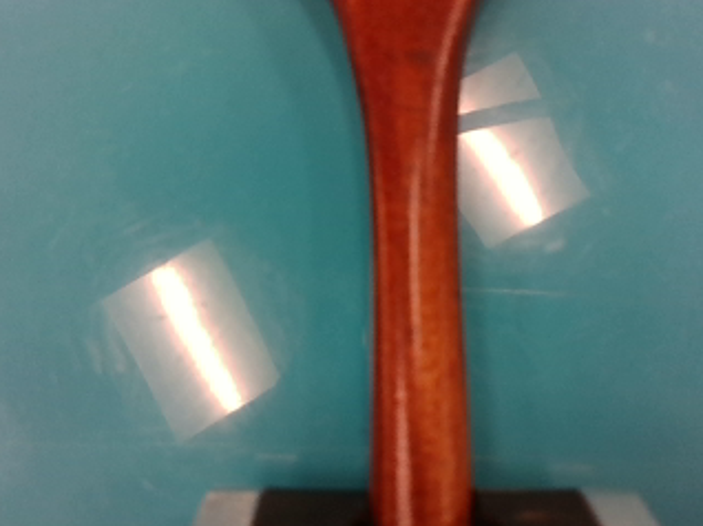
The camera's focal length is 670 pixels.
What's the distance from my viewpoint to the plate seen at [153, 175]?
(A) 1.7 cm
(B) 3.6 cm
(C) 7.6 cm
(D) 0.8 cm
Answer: (C) 7.6 cm
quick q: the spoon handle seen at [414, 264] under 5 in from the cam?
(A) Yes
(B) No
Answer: (A) Yes
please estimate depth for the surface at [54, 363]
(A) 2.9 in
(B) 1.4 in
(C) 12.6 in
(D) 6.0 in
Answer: (A) 2.9 in
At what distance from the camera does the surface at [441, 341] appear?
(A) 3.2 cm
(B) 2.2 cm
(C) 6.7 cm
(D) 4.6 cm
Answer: (C) 6.7 cm
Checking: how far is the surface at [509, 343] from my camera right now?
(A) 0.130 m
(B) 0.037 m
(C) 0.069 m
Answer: (C) 0.069 m
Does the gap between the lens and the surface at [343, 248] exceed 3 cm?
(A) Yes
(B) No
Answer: (A) Yes
